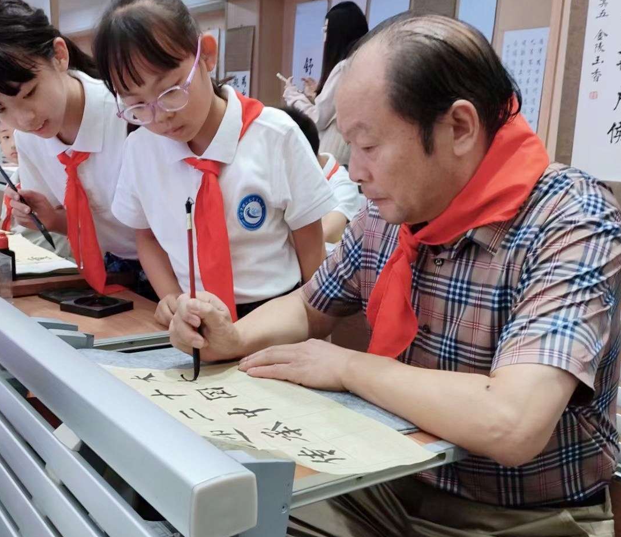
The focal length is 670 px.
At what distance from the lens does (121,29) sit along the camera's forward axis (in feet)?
3.98

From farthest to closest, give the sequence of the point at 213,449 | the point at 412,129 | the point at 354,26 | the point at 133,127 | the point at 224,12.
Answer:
the point at 224,12
the point at 354,26
the point at 133,127
the point at 412,129
the point at 213,449

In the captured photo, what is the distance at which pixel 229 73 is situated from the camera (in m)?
6.59

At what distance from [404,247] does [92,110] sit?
0.96 metres

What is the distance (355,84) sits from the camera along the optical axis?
95 cm

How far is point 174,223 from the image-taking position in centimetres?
150

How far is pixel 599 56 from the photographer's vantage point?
2.32 metres

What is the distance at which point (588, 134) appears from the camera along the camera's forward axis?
236 cm

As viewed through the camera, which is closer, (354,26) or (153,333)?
(153,333)

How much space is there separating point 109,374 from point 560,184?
683mm

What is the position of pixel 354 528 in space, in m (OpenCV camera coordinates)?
(0.08, 0.46, 1.18)

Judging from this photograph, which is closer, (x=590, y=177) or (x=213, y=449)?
(x=213, y=449)

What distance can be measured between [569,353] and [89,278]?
1.20 metres

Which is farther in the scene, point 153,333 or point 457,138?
point 153,333

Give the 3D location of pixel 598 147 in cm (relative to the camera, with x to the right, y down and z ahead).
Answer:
(102, -43, 234)

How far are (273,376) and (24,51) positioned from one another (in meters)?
1.00

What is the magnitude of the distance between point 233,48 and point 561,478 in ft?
19.9

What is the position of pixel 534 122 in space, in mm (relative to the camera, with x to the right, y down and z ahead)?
(1311, -850, 3870)

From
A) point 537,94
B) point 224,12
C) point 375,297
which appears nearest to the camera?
point 375,297

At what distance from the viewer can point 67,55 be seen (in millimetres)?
1626

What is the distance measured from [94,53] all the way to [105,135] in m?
0.37

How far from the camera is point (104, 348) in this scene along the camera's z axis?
3.69ft

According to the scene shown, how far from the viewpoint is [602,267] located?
0.89 m
